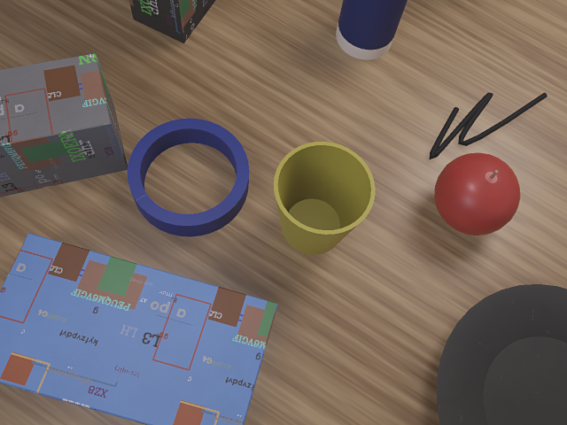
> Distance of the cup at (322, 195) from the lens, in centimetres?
49.0 cm
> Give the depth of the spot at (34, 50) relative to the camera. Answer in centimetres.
53.8 cm
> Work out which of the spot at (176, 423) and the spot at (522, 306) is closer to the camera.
the spot at (176, 423)
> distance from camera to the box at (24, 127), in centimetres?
42.4 cm
